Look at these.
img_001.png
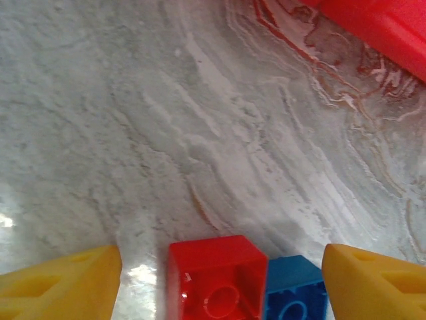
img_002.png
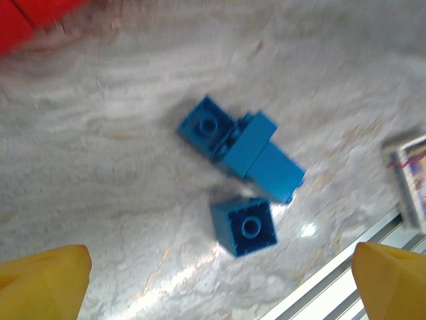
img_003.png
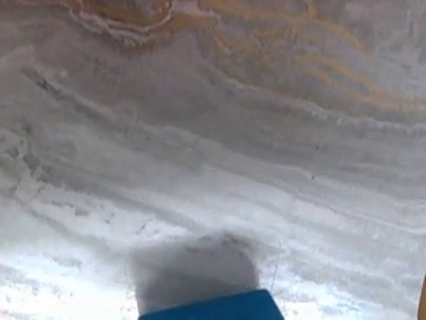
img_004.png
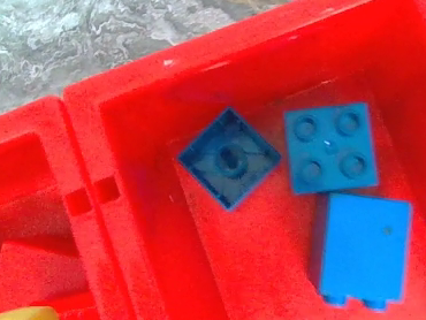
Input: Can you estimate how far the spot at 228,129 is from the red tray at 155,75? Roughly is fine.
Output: Roughly 6 centimetres
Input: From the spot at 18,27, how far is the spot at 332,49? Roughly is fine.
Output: Roughly 16 centimetres
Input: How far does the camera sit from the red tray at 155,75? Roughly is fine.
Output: Roughly 14 centimetres
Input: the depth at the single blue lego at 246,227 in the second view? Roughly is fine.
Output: Roughly 18 centimetres
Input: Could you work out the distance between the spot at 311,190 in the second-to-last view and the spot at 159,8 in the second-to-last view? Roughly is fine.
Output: Roughly 6 centimetres
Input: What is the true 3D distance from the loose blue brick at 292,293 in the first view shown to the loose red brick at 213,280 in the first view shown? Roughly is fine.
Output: Roughly 4 centimetres
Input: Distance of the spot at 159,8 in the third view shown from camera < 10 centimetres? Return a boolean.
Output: False
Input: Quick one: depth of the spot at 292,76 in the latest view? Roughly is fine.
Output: Roughly 18 centimetres
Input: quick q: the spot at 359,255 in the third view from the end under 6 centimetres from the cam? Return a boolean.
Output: False
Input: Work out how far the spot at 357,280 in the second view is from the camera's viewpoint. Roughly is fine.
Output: Roughly 9 centimetres
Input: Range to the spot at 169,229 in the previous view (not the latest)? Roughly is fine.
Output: Roughly 14 centimetres
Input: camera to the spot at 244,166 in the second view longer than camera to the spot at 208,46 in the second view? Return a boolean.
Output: False
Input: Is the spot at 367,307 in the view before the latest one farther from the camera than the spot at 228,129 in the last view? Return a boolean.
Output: False
